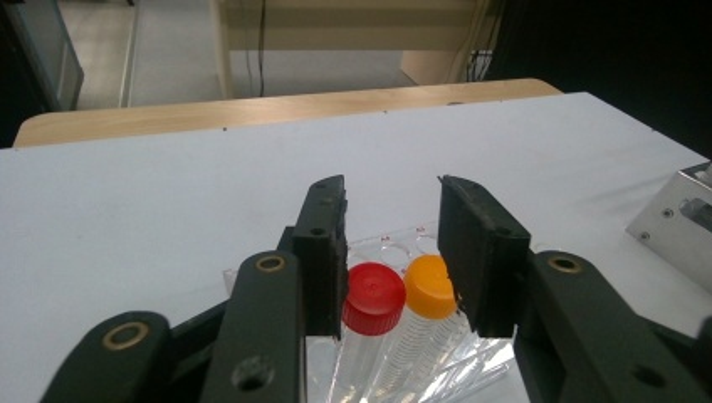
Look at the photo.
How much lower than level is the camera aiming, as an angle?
41°
